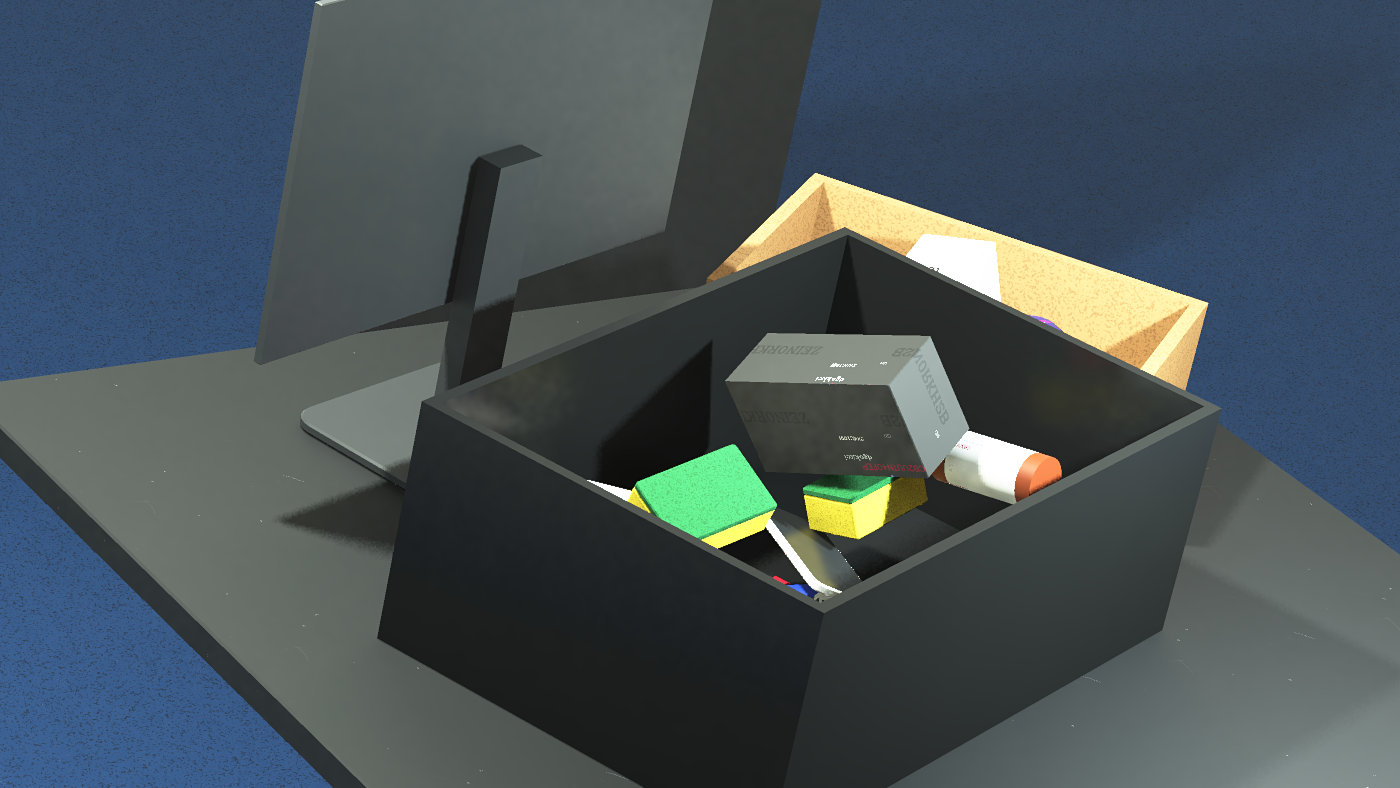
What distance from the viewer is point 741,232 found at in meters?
5.897

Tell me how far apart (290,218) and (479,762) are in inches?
19.49

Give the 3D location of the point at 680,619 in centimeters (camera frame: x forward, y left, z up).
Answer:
(387.1, 1.5, -17.5)

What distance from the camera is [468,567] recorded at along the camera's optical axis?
3.988 meters

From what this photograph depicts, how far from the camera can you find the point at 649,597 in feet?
12.742

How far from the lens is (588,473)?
421.7 centimetres

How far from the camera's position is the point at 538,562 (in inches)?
155.21

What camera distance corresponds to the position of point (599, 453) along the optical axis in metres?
4.218

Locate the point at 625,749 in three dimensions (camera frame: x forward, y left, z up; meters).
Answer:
(3.939, 0.059, -0.281)

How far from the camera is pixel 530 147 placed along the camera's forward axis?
170.19 inches

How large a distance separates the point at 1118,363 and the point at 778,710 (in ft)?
1.985

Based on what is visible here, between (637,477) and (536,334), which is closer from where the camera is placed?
(637,477)

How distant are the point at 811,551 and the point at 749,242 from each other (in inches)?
19.72

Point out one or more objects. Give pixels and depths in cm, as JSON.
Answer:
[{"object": "phone", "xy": [812, 554], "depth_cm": 418.6}, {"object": "bottle", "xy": [997, 468], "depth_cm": 417.3}]

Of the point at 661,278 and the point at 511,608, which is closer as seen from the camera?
the point at 511,608

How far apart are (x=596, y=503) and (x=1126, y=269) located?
10.642 ft

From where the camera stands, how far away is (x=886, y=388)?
411.7 cm

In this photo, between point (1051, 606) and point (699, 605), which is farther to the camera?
point (1051, 606)
